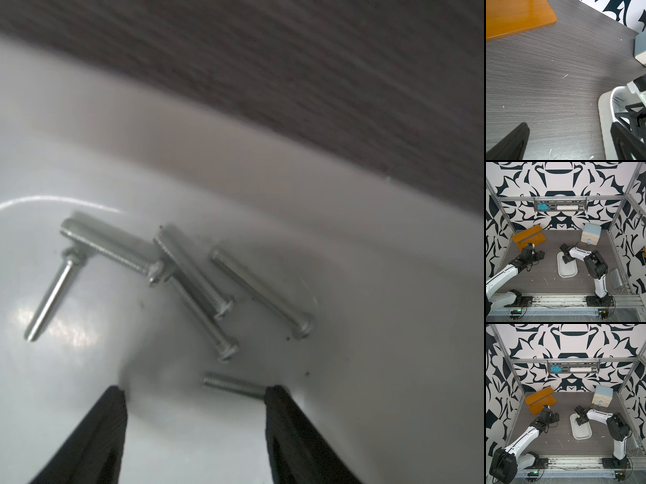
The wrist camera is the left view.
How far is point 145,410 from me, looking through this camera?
0.096 m.
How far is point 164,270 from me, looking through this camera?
0.087 m.
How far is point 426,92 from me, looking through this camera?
0.099 m.
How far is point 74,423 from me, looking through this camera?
0.090 m.
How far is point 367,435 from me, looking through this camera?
0.124 m.
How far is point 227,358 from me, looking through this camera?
0.099 m.
